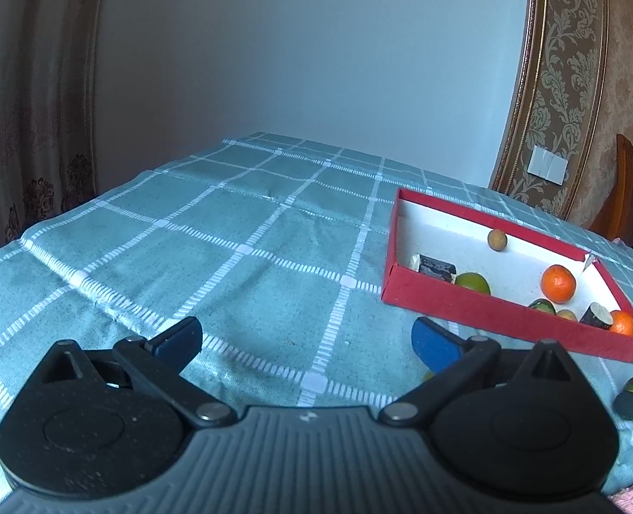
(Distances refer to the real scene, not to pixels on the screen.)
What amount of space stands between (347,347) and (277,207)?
7.62 inches

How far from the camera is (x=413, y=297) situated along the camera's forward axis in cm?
22.3

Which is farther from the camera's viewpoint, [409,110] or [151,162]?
[151,162]

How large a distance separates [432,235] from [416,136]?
58.4 centimetres

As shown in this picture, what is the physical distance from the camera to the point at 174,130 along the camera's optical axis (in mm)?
799

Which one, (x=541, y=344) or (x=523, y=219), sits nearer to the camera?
(x=541, y=344)

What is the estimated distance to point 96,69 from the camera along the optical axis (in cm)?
65.5

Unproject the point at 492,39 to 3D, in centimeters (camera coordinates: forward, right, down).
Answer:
(64.7, 50.8, -60.7)

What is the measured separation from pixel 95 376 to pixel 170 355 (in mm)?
37

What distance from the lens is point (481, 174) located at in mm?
847

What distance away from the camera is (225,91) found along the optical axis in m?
0.755

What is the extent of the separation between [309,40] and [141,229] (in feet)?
2.318

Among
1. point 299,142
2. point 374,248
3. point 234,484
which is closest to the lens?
point 234,484

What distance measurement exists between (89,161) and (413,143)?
981 mm

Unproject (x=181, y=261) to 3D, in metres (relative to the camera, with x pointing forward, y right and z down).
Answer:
(0.232, -0.104, 0.004)

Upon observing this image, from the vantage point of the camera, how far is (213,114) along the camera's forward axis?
0.787 metres

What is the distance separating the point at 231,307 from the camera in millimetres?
202

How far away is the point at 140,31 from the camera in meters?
0.629

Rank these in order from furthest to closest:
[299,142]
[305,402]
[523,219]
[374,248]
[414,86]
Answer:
[414,86] > [299,142] > [523,219] > [374,248] > [305,402]

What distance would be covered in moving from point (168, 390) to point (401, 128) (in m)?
0.879

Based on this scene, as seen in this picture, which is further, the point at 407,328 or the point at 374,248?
the point at 374,248

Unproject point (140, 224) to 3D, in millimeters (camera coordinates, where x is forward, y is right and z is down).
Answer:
(266, -164, -29)

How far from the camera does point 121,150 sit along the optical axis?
0.808m
